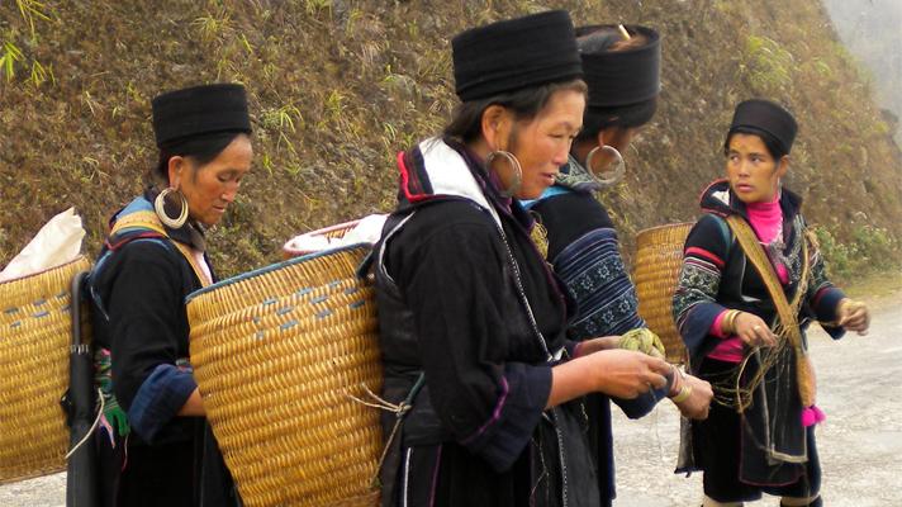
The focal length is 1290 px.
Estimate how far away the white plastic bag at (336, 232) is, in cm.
299.2
